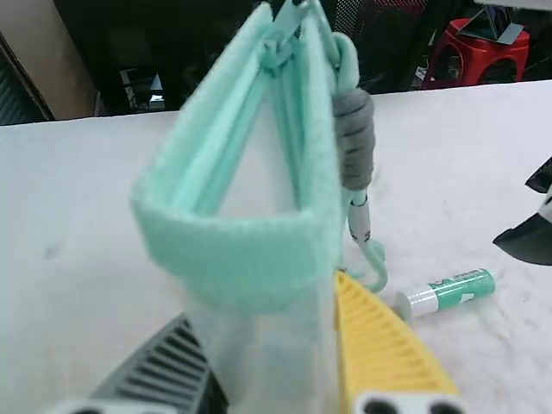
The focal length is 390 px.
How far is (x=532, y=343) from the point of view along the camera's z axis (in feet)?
0.868

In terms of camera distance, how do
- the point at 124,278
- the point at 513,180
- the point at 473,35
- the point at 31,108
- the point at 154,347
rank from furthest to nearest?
the point at 473,35, the point at 31,108, the point at 513,180, the point at 124,278, the point at 154,347

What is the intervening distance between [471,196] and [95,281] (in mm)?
342

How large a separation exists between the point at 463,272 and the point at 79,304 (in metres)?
0.293

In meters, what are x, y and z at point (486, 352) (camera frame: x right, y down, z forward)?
(0.141, 0.096, 0.261)

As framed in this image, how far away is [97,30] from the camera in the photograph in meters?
1.371

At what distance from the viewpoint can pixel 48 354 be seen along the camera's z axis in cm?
26.0

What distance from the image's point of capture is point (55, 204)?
365 mm

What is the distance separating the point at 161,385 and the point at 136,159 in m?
0.343

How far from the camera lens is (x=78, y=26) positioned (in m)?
1.327

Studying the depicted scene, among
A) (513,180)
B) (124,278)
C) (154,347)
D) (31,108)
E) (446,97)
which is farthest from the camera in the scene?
(31,108)

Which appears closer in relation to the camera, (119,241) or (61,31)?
(119,241)

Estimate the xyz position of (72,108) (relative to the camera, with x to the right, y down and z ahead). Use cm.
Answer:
(-59.8, -29.7, 115.9)

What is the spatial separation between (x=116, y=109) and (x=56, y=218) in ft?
4.455

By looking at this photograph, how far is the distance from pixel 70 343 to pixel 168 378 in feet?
0.630

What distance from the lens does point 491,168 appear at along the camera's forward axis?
0.406 meters

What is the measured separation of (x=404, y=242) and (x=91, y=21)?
1.426 m

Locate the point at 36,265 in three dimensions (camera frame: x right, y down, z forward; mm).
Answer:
(-191, 46, 314)

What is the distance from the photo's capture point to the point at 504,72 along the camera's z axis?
177.8cm

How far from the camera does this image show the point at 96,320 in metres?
0.279

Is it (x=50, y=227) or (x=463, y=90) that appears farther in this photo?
(x=463, y=90)

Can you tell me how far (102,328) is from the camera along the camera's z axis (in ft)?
0.900

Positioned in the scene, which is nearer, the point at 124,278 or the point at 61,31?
the point at 124,278
